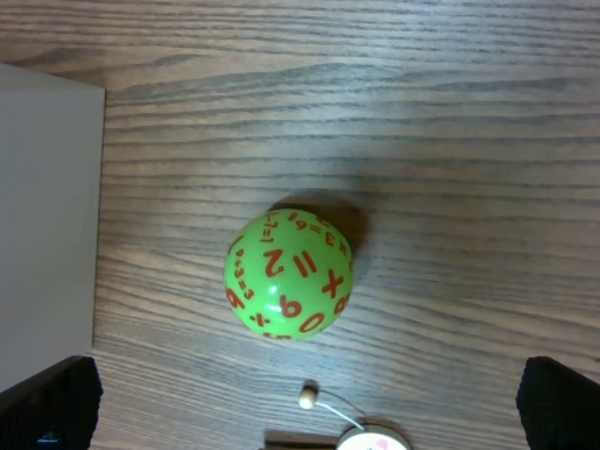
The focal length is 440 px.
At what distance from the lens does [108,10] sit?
0.794 feet

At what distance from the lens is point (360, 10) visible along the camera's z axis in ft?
0.698

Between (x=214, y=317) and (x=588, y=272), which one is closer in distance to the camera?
(x=588, y=272)

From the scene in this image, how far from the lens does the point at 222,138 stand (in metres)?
0.249

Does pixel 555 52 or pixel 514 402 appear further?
pixel 514 402

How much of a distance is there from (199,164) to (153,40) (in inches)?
2.82

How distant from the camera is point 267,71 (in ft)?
0.761

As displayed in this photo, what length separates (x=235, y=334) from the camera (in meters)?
0.287

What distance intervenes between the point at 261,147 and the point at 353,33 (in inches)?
3.01

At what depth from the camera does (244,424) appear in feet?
1.011

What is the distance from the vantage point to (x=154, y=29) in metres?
0.239

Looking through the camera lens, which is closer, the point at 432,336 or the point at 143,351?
the point at 432,336

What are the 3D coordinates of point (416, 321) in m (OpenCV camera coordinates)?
(0.067, 0.055, 0.255)

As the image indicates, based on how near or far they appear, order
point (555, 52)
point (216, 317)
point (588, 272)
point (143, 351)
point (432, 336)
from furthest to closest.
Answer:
point (143, 351)
point (216, 317)
point (432, 336)
point (588, 272)
point (555, 52)

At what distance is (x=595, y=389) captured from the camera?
0.245ft

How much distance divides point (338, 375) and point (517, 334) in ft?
0.353

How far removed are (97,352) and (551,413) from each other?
1.021 ft

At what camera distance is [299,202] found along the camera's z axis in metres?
0.250

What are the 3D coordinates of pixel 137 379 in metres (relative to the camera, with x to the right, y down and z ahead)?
(-0.117, 0.111, 0.319)

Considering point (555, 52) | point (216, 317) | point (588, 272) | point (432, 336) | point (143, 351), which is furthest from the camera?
point (143, 351)

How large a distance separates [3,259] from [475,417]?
276 mm

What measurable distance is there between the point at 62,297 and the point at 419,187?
222 mm

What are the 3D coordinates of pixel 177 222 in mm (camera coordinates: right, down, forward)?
(-75, -1, 272)
